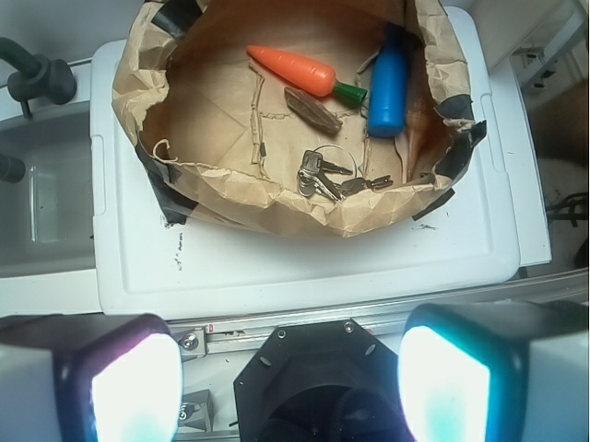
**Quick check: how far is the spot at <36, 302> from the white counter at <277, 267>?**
0.277 meters

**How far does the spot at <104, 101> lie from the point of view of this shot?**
0.326 meters

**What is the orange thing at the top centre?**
It is a carrot, probably a toy one, with a green top.

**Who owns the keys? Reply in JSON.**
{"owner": null, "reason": "The photo can't show who owns the keys."}

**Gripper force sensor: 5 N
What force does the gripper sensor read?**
The gripper force sensor reads 5 N.

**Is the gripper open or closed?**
It is open.

